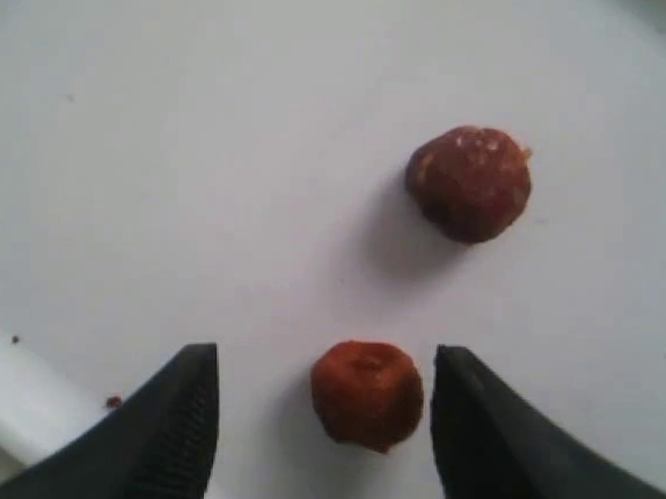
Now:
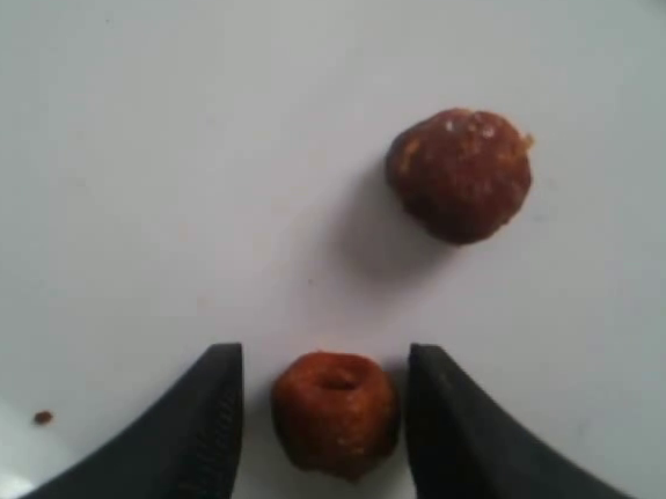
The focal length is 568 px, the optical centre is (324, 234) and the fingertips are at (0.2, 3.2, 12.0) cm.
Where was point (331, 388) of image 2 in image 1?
[362, 369]
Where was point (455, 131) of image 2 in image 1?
[464, 145]
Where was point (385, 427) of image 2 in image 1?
[410, 402]
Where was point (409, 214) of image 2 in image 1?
[426, 218]
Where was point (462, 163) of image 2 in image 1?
[471, 173]
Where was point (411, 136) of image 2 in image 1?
[427, 150]
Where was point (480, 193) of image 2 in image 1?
[487, 198]
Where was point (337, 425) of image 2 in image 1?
[368, 401]
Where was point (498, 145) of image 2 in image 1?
[501, 157]
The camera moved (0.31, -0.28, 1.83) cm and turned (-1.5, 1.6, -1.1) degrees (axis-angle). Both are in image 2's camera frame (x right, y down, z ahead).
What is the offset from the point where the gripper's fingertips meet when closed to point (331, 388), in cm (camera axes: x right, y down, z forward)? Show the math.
In image 1: (362, 369)
Lens distortion: small
With the camera's turn undone = (362, 369) rotated by (1.5, -1.6, 1.1) degrees = (343, 354)
Parallax in y = 354 − 388 = -34 px
Pixels from centre = 354 − 234 = 120 px
Depth = (focal length × move down − pixels from centre × move ahead) ÷ parallax = (568 × (-0.28) − 120 × 1.83) ÷ (-34) = (-159.04 − 219.6) ÷ (-34) = -378.64 ÷ (-34) = 11.1 cm
Right of the camera = (x − centre x) × depth ÷ focal length = (331 − 324) × 11.1 ÷ 568 = 0.1 cm
Down from the camera = (y − centre y) × depth ÷ focal length = (388 − 234) × 11.1 ÷ 568 = 3.0 cm
From the fingertips = (right, down, depth) − fingertips = (0.1, 3.0, 11.1) − (0.2, 3.2, 12.0) = (-0.1, -0.2, -0.9) cm
Is that point where the fingertips would close? yes
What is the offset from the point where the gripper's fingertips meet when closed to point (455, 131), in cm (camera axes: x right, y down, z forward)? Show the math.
In image 1: (464, 145)
Lens distortion: small
With the camera's turn undone = (464, 145) rotated by (1.5, -1.6, 1.1) degrees = (450, 133)
Parallax in x = 450 − 455 = -5 px, too small to triangulate
Depth ≈ 10.9 cm
Right of the camera = (x − centre x) × depth ÷ focal length = (455 − 324) × 10.9 ÷ 568 = 2.5 cm
Down from the camera = (y − centre y) × depth ÷ focal length = (131 − 234) × 10.9 ÷ 568 = -2.0 cm
From the fingertips = (right, down, depth) − fingertips = (2.5, -2.0, 10.9) − (0.2, 3.2, 12.0) = (2.3, -5.2, -1.1) cm
Is that point where the fingertips would close? no
